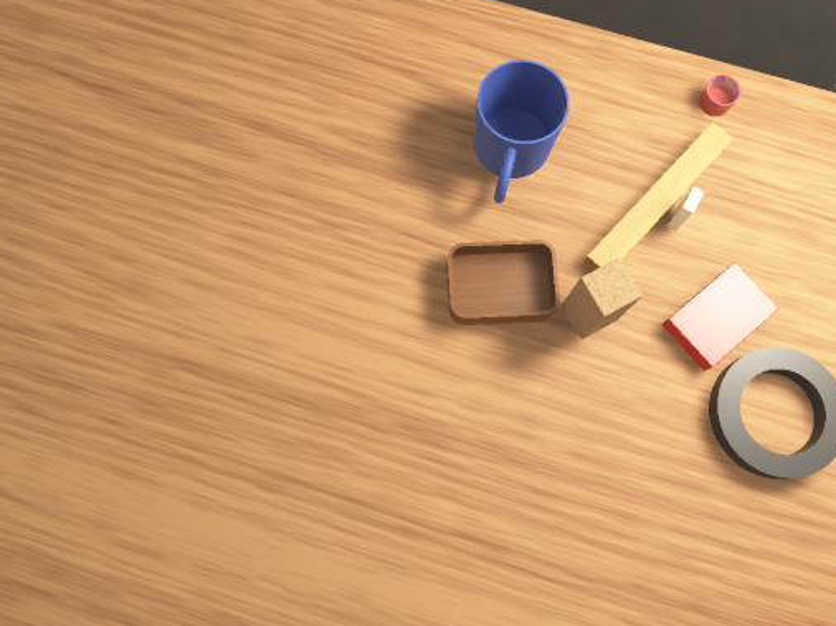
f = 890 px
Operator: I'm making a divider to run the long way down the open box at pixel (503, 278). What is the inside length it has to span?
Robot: 9 cm.
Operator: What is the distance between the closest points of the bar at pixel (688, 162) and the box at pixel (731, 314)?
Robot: 7 cm.
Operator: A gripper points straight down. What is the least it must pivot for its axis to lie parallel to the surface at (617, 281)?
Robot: 90°.
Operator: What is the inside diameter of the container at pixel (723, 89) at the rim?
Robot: 3 cm.
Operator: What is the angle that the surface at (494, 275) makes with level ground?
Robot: 0°.
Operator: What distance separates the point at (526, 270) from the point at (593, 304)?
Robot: 11 cm.
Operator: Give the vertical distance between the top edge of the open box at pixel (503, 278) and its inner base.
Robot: 3 cm.
